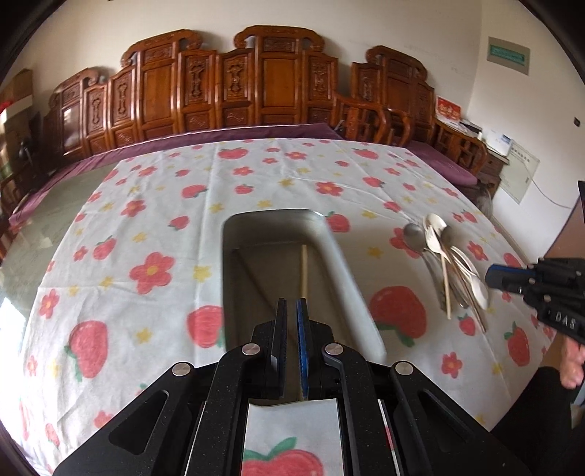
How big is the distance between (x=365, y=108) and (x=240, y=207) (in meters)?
0.826

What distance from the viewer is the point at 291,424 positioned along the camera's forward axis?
153mm

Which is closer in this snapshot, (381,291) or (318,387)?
(318,387)

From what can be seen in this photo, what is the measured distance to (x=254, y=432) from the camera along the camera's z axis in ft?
0.474

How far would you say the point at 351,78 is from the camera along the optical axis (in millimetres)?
1062

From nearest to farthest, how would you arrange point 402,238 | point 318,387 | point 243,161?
point 318,387 → point 402,238 → point 243,161

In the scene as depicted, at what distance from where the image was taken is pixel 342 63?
1023 mm

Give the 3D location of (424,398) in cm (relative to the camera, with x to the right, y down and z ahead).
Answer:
(4.2, 4.8, 5.1)

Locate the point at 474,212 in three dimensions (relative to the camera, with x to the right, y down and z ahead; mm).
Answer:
(485, -96, 448)

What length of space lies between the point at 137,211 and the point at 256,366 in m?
0.400

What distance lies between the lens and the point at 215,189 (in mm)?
399

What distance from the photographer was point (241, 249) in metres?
0.290

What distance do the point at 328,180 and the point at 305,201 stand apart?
10.5cm

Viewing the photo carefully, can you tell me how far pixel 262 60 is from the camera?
0.917 metres

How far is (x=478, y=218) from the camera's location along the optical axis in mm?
429

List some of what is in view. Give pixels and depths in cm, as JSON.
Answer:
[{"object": "tablecloth", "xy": [154, 220], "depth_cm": 32.8}, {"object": "tray", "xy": [337, 278], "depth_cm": 24.6}]

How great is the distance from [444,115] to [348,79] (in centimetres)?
85.0

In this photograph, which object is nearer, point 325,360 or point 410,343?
point 325,360
